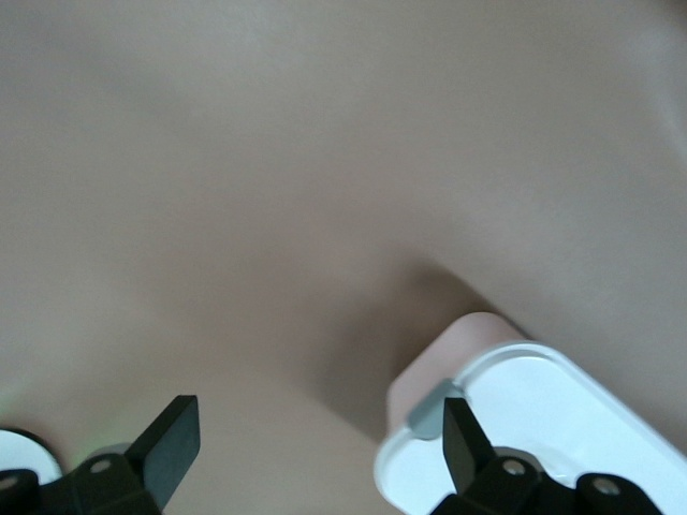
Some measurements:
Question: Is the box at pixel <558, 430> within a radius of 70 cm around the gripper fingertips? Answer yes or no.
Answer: yes

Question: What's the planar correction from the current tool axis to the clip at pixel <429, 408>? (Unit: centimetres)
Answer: The gripper should go 9.1 cm right and 10.0 cm down.

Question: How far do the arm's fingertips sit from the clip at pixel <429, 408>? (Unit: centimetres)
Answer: I'd put it at 26.8 cm.

